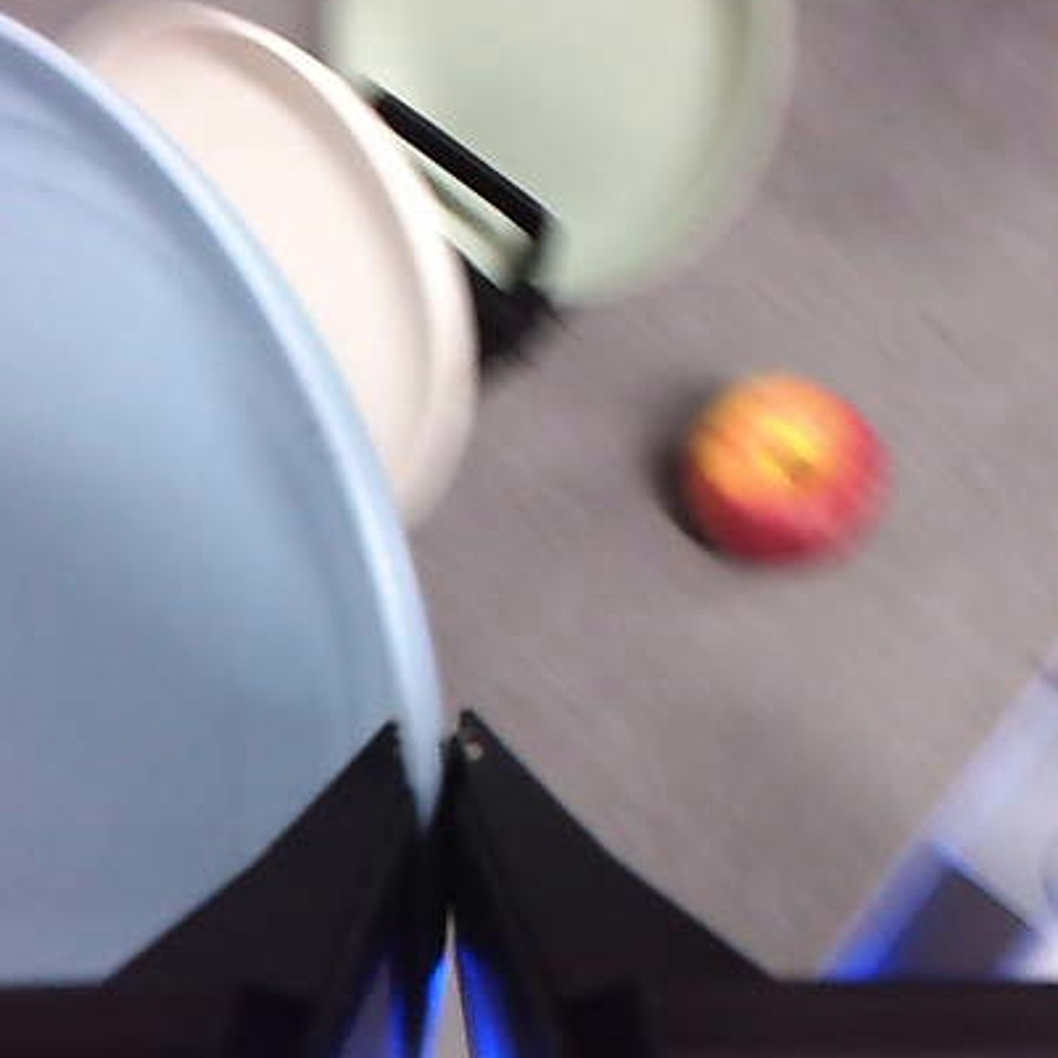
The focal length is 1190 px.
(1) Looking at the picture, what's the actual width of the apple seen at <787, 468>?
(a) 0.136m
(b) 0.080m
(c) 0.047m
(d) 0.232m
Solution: b
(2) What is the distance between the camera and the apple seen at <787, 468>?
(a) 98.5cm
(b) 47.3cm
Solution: b
